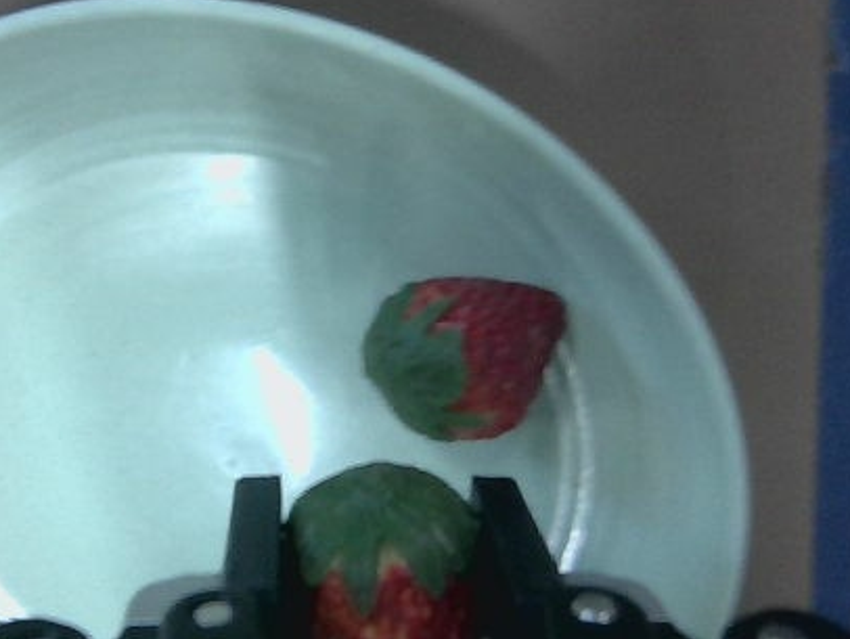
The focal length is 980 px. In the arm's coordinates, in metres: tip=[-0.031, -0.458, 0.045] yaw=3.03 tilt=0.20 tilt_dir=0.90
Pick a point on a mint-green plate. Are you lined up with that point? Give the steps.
Mint-green plate: at (63, 285)
Spot straight below the gripper: (380, 540)
Gap right in the picture ~ -0.067 m
Gap up in the picture ~ 0.026 m
Picture right, in the arm's axes = (cos(yaw), sin(yaw)) = (cos(3.03), sin(3.03)) = (-0.994, 0.111)
Picture up, in the arm's axes = (-sin(yaw), cos(yaw)) = (-0.111, -0.994)
Move = gap right * picture right + gap up * picture up = -0.067 * (-0.994, 0.111) + 0.026 * (-0.111, -0.994) = (0.064, -0.033) m
New position = tip + move = (-0.031, -0.458) + (0.064, -0.033) = (0.033, -0.491) m
Distance to move = sqrt(0.064**2 + (-0.033)**2) = 0.072 m
Lined up (within 0.02 m)? 0.072 >= 0.02, so no
